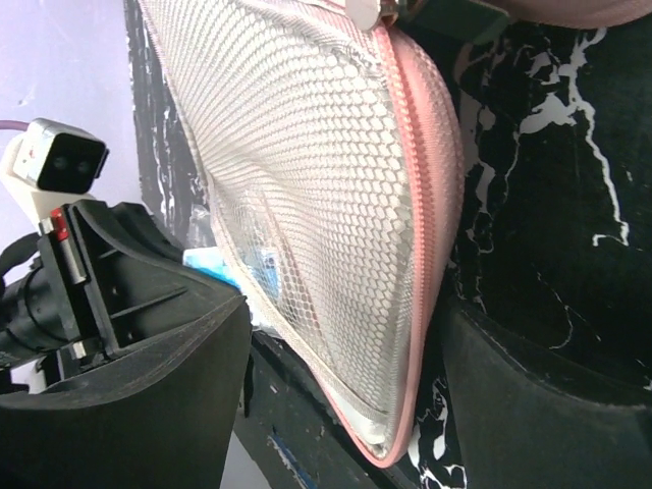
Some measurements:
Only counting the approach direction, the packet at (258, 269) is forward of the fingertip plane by 6.0 centimetres.
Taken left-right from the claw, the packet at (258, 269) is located 4.0 centimetres to the left.
